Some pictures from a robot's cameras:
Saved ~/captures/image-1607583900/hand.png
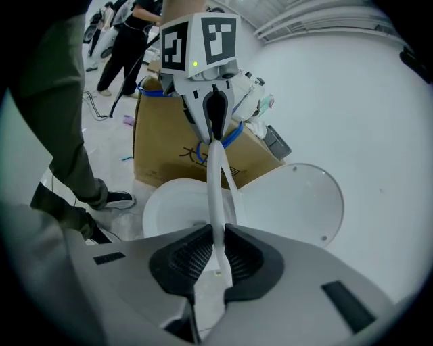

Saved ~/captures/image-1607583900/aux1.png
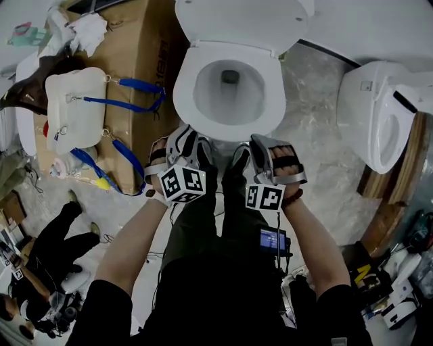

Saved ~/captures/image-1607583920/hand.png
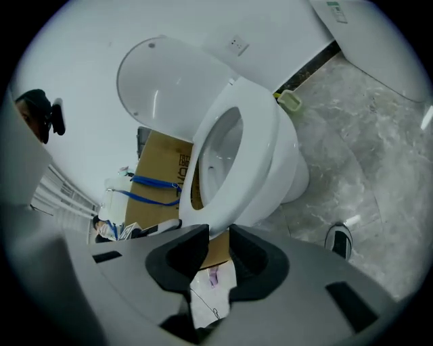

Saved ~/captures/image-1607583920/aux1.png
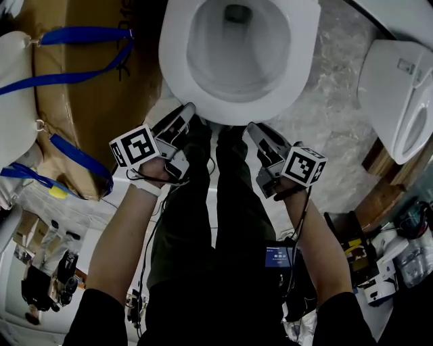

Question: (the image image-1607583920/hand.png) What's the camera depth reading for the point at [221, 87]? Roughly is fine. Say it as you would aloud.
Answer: twenty-nine centimetres

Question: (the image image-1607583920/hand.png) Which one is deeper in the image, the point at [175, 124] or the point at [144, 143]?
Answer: the point at [144, 143]

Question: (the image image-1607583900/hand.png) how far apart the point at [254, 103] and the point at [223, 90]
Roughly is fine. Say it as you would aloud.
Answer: thirty-four centimetres

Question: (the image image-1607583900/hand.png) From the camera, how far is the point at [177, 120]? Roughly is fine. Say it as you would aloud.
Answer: thirty-four centimetres

